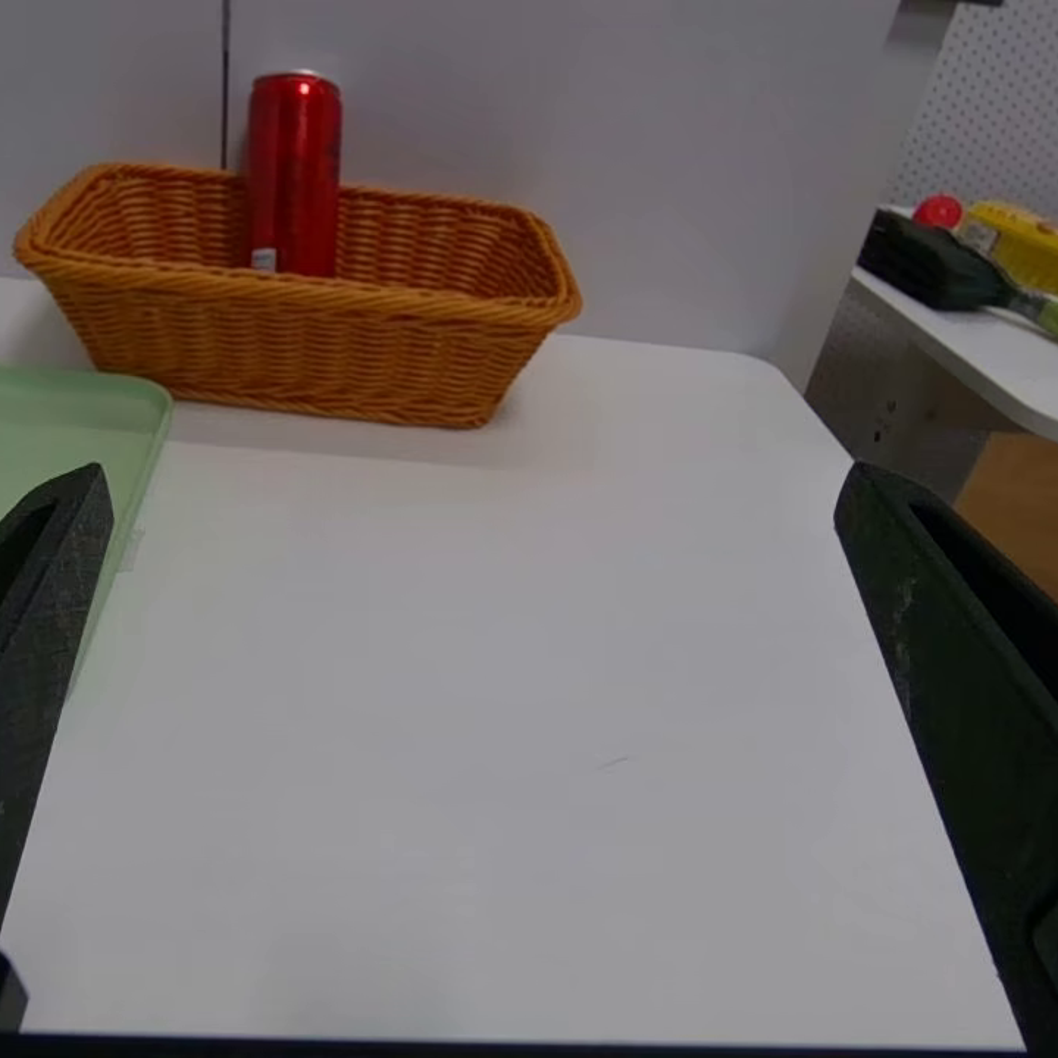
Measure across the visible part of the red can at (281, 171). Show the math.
Real span ≈ 5.5 cm
Edge pixels: (246, 170), (338, 174)
Span in the image = sqrt((338 - 246)^2 + (174 - 170)^2) = 92 px
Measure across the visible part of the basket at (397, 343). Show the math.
Real span ≈ 26.1 cm
Edge pixels: (24, 265), (556, 325)
Span in the image = sqrt((556 - 24)^2 + (325 - 265)^2) = 535 px
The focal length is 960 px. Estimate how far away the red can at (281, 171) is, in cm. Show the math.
Distance from the camera = focal length * real span / span in the image = 960 * 5.5 / 92 = 57.4 cm
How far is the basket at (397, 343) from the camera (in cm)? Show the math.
Distance from the camera = focal length * real span / span in the image = 960 * 26.1 / 535 = 46.8 cm
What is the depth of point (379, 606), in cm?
40.5
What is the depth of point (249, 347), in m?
0.503
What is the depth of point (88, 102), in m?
0.601
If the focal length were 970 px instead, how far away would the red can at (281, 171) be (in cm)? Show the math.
Distance from the camera = focal length * real span / span in the image = 970 * 5.5 / 92 = 58.0 cm
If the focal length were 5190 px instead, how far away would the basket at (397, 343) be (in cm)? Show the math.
Distance from the camera = focal length * real span / span in the image = 5190 * 26.1 / 535 = 253.2 cm
